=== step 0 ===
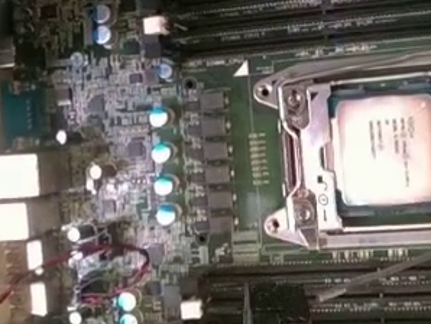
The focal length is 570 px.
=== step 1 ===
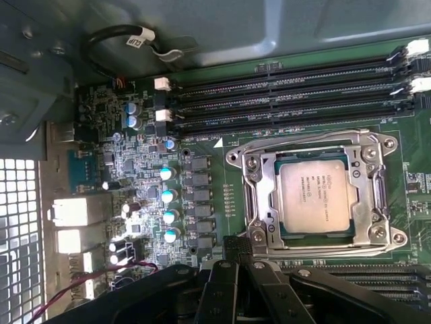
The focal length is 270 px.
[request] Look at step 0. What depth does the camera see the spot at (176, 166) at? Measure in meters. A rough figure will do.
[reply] 0.25 m
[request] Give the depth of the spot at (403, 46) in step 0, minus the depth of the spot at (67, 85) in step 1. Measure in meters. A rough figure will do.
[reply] 0.07 m
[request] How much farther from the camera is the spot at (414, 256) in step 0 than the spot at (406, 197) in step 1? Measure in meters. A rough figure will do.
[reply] 0.07 m
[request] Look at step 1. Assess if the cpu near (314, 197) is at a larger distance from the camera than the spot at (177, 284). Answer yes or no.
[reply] yes
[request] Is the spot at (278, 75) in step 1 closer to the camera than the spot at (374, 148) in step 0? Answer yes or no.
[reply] yes
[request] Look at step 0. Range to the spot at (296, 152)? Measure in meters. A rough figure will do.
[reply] 0.23 m
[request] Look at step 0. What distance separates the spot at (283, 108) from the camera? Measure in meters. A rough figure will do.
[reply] 0.23 m
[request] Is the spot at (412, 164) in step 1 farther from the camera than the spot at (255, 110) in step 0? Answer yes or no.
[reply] no
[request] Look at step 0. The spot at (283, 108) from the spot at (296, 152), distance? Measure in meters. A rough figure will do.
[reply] 0.02 m
